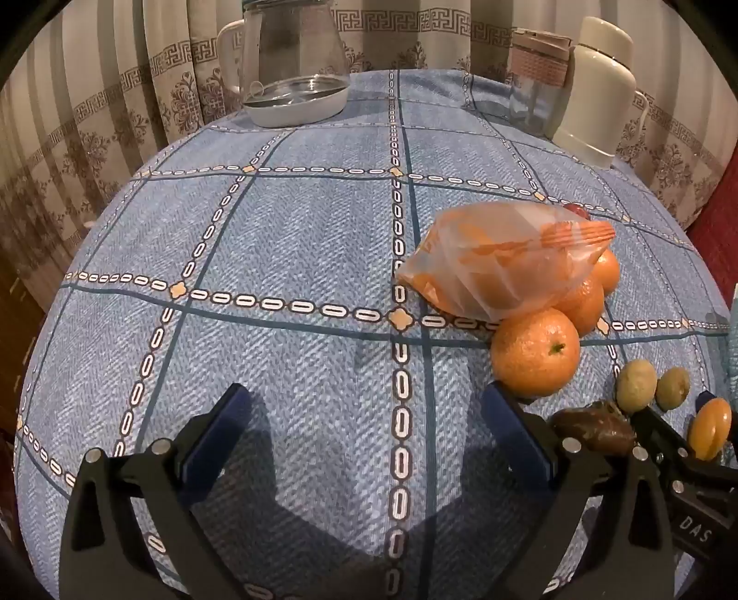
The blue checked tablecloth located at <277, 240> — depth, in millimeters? It's about 163 millimeters away.
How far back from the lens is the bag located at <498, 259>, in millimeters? Roughly 88 millimeters.
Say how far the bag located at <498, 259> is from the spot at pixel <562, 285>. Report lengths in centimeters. It's about 2.8 centimeters.
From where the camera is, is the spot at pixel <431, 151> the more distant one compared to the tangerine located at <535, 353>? Yes
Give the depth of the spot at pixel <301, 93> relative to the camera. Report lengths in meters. 0.301 meters from the camera.
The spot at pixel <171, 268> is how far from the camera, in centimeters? The depth is 14.6 centimeters.
